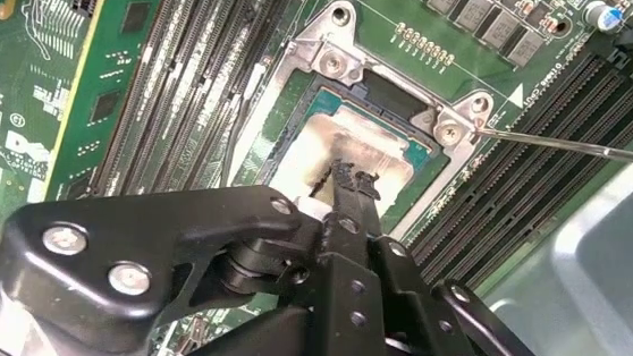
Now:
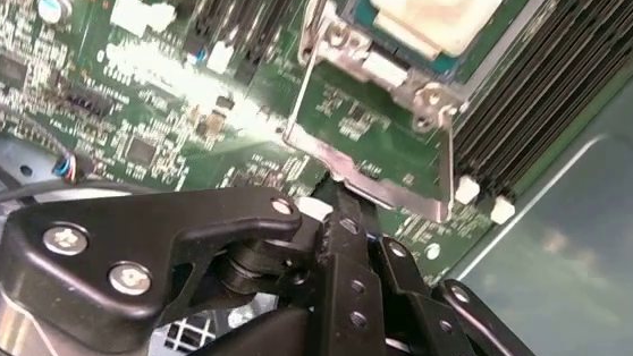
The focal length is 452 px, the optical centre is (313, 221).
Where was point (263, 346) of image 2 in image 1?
on the gripper
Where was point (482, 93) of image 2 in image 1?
hidden
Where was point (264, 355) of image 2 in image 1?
on the gripper
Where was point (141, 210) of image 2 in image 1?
on the gripper
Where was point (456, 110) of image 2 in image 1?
hidden
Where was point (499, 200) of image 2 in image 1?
hidden
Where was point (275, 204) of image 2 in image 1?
on the gripper
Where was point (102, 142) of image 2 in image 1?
hidden
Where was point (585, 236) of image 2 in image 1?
out of view
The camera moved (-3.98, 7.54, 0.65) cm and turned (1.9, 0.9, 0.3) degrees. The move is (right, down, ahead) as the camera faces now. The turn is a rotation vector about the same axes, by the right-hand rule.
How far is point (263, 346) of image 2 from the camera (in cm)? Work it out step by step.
Match in image 1: it moves with the camera, so can't triangulate
Depth by eye ≈ 7.4 cm
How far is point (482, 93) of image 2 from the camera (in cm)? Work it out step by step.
Match in image 1: hidden, so can't triangulate
Depth by eye ≈ 18.5 cm
